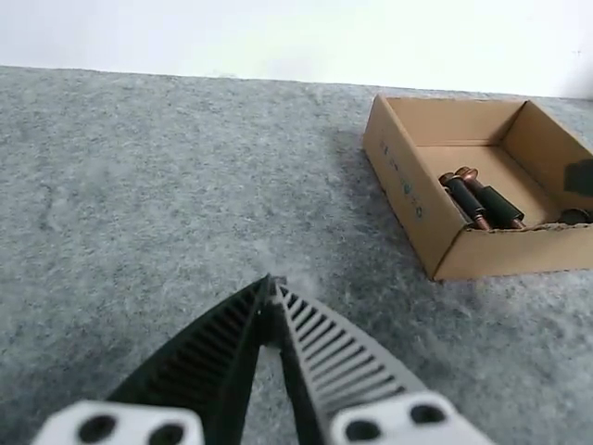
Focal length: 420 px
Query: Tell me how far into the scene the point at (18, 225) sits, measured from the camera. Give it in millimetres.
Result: 265 millimetres
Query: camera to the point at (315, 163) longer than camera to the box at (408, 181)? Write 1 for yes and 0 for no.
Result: 1
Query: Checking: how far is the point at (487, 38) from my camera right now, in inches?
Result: 18.2 inches
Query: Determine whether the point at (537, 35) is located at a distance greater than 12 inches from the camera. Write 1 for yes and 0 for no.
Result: 1
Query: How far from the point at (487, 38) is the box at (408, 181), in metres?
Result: 0.273 metres
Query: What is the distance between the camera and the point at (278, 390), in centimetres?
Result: 20.8 centimetres
